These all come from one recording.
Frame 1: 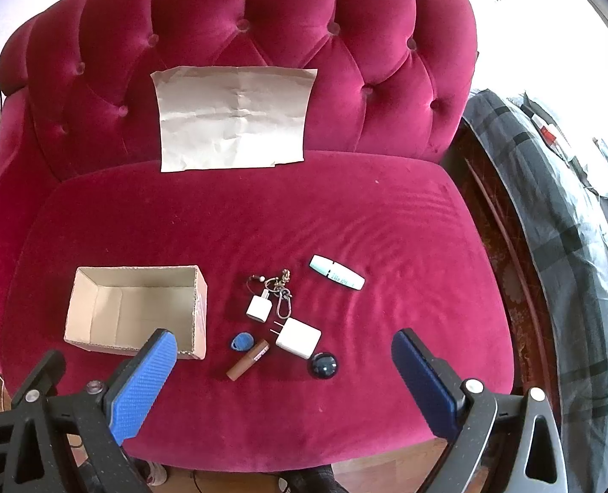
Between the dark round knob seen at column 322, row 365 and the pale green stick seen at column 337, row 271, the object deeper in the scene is the pale green stick.
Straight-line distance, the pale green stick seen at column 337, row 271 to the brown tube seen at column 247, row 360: 0.19 m.
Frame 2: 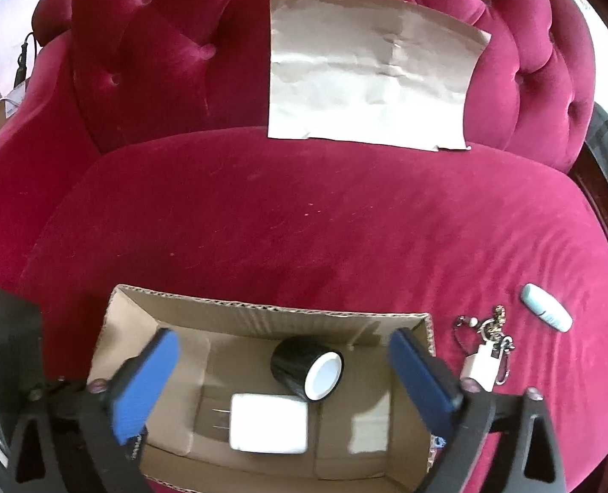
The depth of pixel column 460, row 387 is 0.07 m.
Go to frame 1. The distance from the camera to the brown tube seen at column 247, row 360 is 0.33 m.
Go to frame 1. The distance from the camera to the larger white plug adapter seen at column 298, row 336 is 0.34 m.
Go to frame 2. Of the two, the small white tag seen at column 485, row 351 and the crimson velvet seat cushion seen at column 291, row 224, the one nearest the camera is the small white tag.
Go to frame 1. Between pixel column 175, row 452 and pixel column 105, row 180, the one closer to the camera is pixel column 175, row 452.
